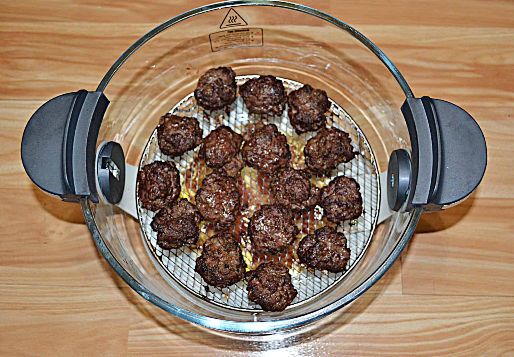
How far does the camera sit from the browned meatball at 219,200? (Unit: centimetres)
54
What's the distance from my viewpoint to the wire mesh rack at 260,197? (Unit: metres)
0.56
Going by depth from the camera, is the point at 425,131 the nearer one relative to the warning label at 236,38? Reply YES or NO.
YES
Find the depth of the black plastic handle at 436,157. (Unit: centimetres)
47
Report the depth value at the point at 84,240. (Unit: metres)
0.56
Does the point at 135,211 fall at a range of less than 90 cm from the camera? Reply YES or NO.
YES
